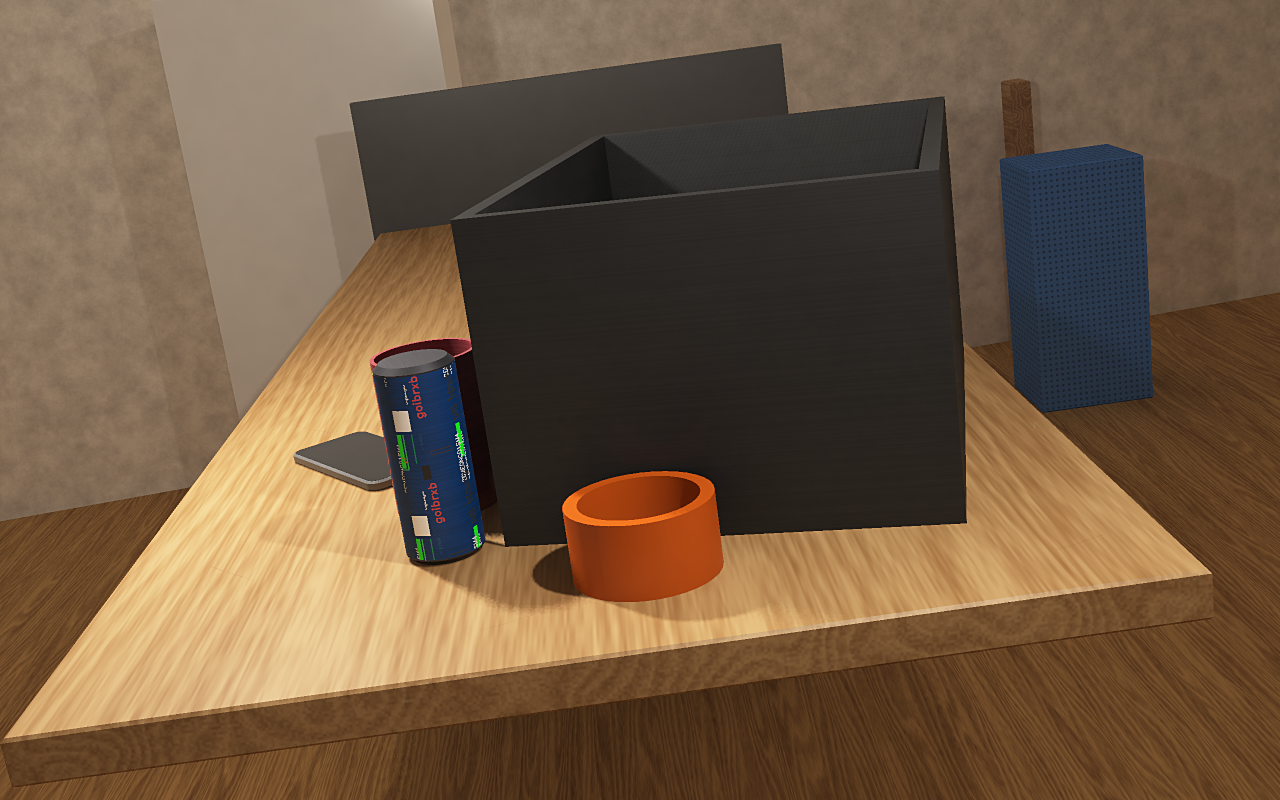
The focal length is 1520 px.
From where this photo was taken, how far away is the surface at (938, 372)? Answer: 917 mm
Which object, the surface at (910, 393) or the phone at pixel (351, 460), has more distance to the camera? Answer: the phone at pixel (351, 460)
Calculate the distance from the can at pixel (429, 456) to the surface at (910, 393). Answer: 304 mm
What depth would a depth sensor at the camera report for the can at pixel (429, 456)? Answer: 969 mm
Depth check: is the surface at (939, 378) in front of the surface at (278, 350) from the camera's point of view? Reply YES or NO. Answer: YES
